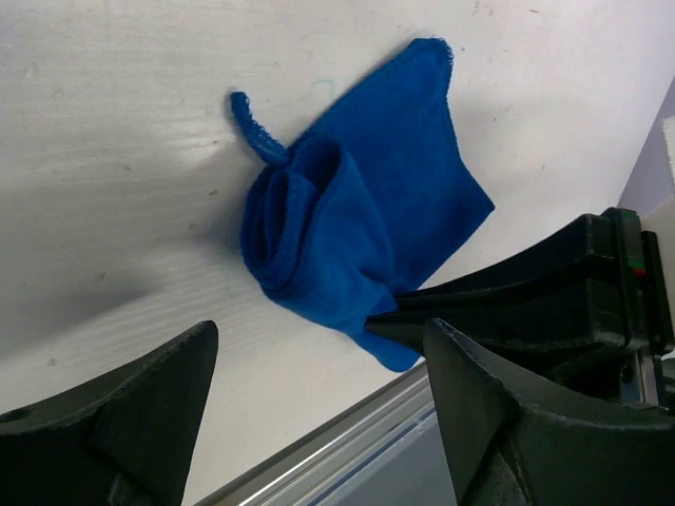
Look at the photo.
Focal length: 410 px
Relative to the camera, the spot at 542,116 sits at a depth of 31.8 cm.
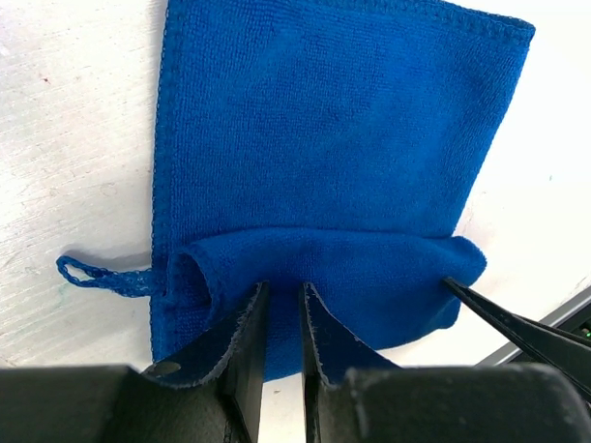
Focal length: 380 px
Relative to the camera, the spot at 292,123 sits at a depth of 13.2 cm.
